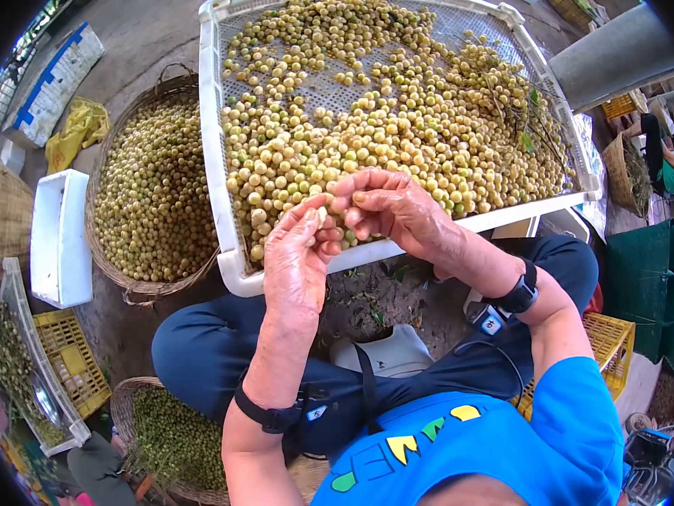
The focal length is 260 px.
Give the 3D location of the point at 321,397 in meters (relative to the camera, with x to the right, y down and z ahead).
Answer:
(-0.020, 0.171, 0.274)

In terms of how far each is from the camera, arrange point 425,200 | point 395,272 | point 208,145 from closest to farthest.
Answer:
1. point 425,200
2. point 208,145
3. point 395,272

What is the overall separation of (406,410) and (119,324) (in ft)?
3.08

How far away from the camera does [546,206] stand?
389 millimetres

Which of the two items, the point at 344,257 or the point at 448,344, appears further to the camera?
the point at 448,344

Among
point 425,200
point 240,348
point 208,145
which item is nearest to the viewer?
point 425,200

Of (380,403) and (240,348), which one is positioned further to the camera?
(380,403)

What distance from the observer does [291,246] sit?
0.23 m

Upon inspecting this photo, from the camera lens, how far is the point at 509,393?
325 mm

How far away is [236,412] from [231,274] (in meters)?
0.17

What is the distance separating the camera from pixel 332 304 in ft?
2.30

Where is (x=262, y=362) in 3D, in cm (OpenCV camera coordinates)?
(-7.3, 10.4, 22.5)

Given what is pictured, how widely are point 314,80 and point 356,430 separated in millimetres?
549

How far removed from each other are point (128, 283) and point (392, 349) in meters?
0.66

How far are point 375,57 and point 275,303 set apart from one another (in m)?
0.46

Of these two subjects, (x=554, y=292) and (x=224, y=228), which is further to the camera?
(x=224, y=228)

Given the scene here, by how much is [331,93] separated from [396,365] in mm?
535

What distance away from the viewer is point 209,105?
12.46 inches

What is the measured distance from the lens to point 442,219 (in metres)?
0.23

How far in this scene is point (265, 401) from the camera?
22.3 cm

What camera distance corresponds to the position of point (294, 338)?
0.23 metres

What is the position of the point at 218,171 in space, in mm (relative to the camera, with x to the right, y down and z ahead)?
(-165, -114, 323)

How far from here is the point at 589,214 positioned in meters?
0.81
